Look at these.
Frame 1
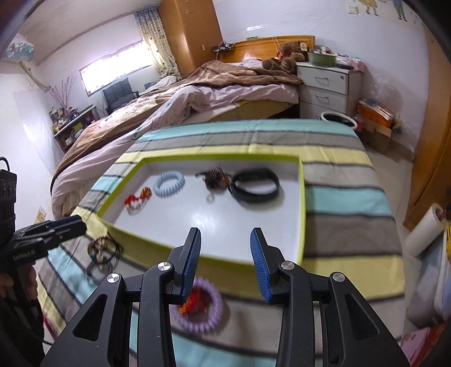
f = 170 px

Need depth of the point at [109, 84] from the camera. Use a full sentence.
The point at [109, 84] appears at a camera distance of 1940 millimetres.
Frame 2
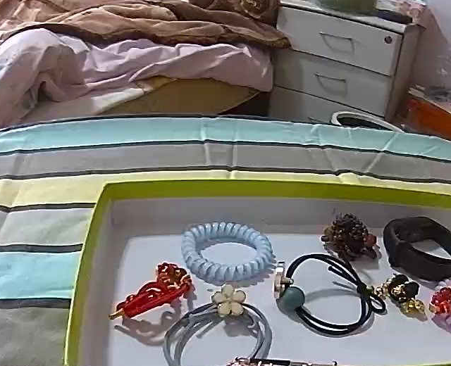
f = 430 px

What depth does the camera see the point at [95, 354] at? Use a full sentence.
From where the picture was taken, the point at [95, 354] is about 187 millimetres away.
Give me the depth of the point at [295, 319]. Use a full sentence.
The point at [295, 319] lies at roughly 222 millimetres from the camera.
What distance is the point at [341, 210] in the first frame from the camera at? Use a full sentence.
From where the picture was taken, the point at [341, 210] in the first frame is about 175 millimetres away.
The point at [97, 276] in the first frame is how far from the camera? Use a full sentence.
The depth of the point at [97, 276] in the first frame is 174 millimetres.
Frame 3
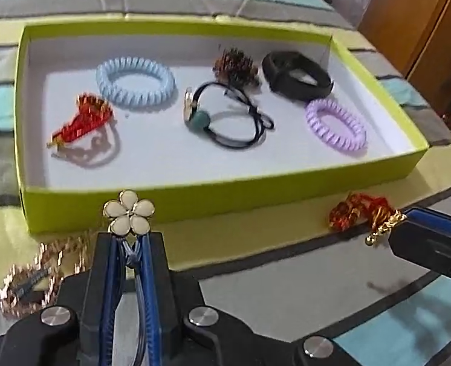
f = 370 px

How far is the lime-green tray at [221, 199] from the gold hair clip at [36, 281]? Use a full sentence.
The segment joining the lime-green tray at [221, 199] and the gold hair clip at [36, 281] has a length of 97 millimetres.
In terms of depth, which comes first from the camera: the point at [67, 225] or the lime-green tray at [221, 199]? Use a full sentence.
Comparing the point at [67, 225] and the lime-green tray at [221, 199], the smaller distance from the camera belongs to the point at [67, 225].
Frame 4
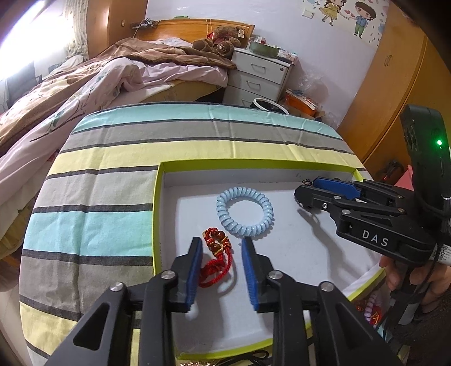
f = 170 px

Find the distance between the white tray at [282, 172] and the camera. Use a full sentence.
The camera sees the white tray at [282, 172] at a depth of 187 millimetres.
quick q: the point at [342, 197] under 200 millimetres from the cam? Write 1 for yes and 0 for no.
1
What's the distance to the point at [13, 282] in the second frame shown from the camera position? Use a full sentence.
The point at [13, 282] in the second frame shown lies at roughly 232 millimetres from the camera.
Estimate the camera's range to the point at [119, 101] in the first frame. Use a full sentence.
Measured from the camera, the point at [119, 101] in the first frame is 2023 millimetres away.
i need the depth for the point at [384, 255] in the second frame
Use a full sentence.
The point at [384, 255] in the second frame lies at roughly 282 millimetres from the camera.
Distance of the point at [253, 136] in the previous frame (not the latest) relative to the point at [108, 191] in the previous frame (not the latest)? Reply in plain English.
Straight-line distance, the point at [108, 191] in the previous frame (not the latest) to the point at [253, 136] in the previous frame (not the latest): 127 millimetres.
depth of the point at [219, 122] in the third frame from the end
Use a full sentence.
The z-distance from the camera to the point at [219, 122] in the third frame from the end is 450 millimetres.
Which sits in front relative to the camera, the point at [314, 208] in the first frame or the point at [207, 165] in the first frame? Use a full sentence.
Looking at the point at [314, 208] in the first frame and the point at [207, 165] in the first frame, the camera sits closer to the point at [314, 208] in the first frame.
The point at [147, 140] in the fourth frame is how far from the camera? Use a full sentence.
From the lens, the point at [147, 140] in the fourth frame is about 206 millimetres away.
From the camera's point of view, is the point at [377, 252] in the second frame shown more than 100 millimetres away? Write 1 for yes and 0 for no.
1
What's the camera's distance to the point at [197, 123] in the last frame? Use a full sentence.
Measured from the camera, the point at [197, 123] in the last frame is 247 millimetres away.
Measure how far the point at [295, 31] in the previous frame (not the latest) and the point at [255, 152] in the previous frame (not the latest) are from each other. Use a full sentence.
distance from the point at [295, 31] in the previous frame (not the latest) to the point at [255, 152] in the previous frame (not the latest) is roughly 149 millimetres
